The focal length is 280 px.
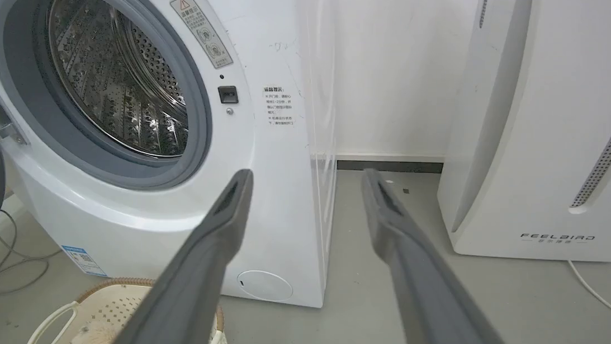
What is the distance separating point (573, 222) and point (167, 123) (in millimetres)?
926

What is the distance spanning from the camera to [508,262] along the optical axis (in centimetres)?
64.8

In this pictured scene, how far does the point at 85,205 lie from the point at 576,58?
837mm

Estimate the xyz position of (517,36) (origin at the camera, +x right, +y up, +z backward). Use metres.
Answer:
(0.318, 0.203, -0.396)

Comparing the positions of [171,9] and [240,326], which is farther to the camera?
[240,326]

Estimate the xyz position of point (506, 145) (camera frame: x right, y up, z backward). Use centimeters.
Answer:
(34.2, 4.5, -46.2)

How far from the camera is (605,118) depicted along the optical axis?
0.400 m

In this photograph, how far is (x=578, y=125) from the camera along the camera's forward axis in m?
0.414

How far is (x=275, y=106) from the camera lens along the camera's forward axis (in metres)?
0.314

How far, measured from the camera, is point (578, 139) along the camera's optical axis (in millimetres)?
428

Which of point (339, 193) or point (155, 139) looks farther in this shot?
point (339, 193)

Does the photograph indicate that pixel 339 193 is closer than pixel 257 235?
No

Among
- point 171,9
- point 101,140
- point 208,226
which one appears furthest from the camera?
point 101,140

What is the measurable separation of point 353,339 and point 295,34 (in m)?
0.555

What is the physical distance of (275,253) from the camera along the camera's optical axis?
481 millimetres

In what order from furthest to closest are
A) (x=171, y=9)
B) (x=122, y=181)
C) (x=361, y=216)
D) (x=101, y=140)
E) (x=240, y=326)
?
(x=361, y=216) > (x=240, y=326) > (x=101, y=140) > (x=122, y=181) > (x=171, y=9)

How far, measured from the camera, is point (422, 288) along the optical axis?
0.221ft

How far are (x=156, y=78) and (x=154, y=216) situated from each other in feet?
1.146

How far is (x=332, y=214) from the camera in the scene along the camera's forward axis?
31.35 inches

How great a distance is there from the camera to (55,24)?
416mm

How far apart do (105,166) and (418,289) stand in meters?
0.559

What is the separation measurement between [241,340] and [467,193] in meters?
0.565

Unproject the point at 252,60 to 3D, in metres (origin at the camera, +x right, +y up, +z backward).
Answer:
(-0.057, 0.119, -0.287)
